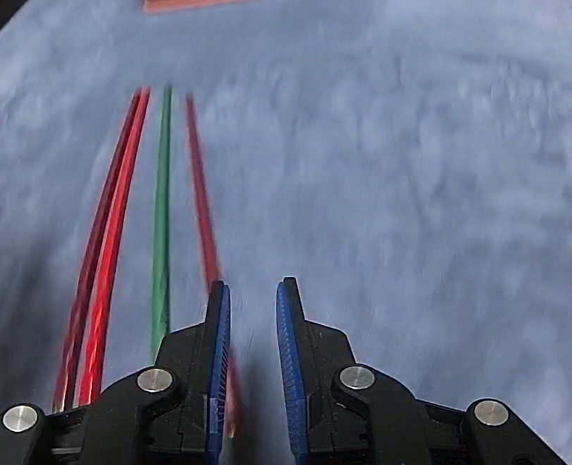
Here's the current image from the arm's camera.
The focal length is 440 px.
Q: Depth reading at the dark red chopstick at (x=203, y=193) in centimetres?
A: 22.2 centimetres.
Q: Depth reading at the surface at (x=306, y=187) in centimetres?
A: 21.8 centimetres.
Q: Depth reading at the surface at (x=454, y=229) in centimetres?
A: 19.3 centimetres.
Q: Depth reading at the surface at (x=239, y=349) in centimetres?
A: 17.9 centimetres.
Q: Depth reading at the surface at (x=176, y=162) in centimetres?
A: 23.7 centimetres.
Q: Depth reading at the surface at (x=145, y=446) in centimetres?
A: 6.5 centimetres.
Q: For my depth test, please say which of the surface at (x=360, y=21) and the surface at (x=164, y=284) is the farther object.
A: The surface at (x=360, y=21).
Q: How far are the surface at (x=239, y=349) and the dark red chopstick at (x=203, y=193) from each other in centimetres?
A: 8.5 centimetres.
